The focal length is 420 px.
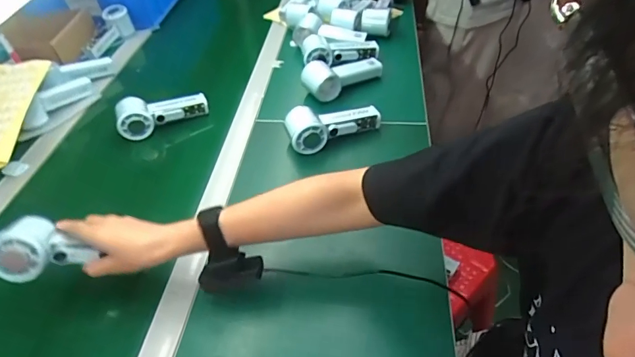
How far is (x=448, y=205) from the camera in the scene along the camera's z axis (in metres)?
0.344

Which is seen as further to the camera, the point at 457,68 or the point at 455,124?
the point at 455,124

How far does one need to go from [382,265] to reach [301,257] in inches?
4.13

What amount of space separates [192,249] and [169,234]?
31 mm

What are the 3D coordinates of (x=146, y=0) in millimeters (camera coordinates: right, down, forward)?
(-443, -461, 1088)

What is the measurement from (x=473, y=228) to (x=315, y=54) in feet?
1.866

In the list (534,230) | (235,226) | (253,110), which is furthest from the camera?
(253,110)

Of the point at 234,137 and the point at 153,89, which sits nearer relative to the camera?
the point at 234,137

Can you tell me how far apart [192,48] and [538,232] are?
1334mm

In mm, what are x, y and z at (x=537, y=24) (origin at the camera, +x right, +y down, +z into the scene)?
(579, -406, 1104)

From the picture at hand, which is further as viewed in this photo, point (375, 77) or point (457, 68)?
point (457, 68)

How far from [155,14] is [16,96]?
458 millimetres

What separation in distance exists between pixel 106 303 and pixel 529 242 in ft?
1.653

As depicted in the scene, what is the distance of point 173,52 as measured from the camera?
1351mm

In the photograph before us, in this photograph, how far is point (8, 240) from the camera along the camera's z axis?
462 mm

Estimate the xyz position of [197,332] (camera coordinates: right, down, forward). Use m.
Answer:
(-0.130, 0.168, 0.458)

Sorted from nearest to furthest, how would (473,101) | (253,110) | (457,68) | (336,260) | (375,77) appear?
(336,260) → (375,77) → (253,110) → (457,68) → (473,101)

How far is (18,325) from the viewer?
502 millimetres

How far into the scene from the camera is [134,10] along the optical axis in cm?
110.9

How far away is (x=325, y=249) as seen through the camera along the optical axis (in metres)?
0.540

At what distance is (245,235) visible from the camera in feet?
1.507

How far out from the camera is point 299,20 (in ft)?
3.384

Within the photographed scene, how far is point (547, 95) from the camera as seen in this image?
4.507 feet
